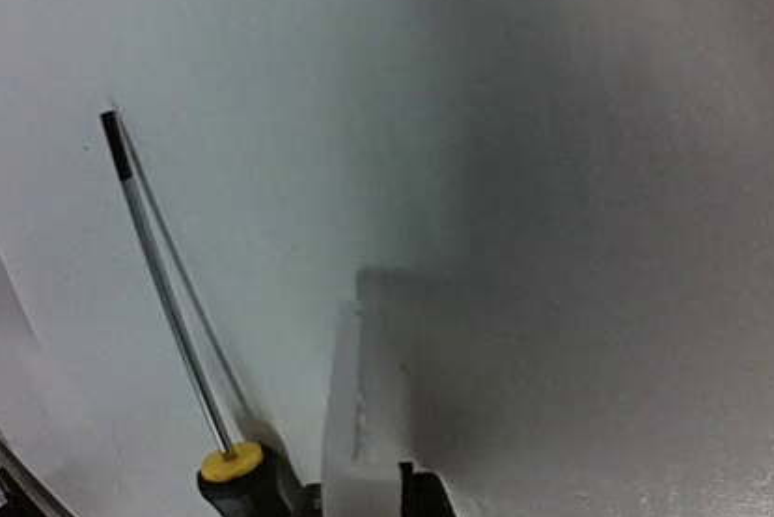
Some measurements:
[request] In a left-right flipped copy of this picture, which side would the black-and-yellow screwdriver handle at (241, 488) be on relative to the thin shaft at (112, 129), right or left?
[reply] left
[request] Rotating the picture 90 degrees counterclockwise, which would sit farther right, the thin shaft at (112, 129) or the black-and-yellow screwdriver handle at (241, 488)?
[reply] the black-and-yellow screwdriver handle
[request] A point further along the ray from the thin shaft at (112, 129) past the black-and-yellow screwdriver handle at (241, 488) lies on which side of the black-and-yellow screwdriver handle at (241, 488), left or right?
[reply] right
